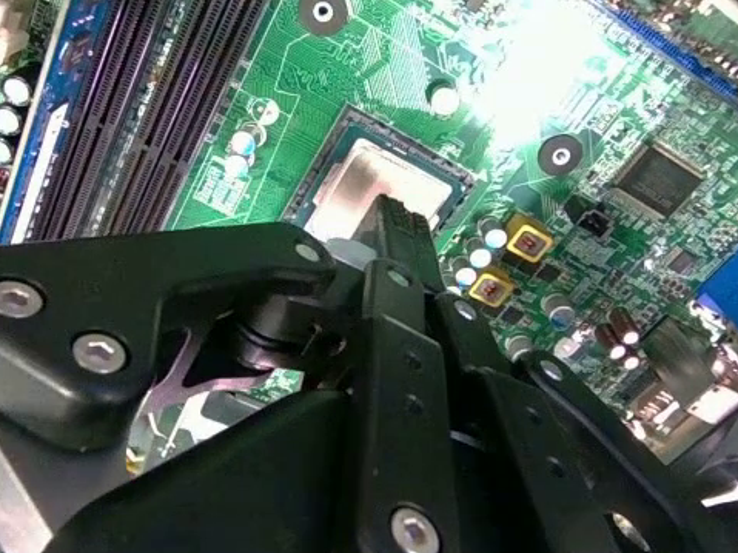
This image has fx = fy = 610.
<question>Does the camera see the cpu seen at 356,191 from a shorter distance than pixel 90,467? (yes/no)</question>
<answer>no</answer>
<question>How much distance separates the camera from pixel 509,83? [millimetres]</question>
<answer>160 mm</answer>
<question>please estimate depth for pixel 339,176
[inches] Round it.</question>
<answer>7 in</answer>
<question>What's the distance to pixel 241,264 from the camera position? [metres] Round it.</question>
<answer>0.10 m</answer>
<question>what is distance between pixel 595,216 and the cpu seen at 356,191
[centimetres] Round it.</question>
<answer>7 cm</answer>
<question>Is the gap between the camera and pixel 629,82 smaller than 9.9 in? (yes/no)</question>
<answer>yes</answer>
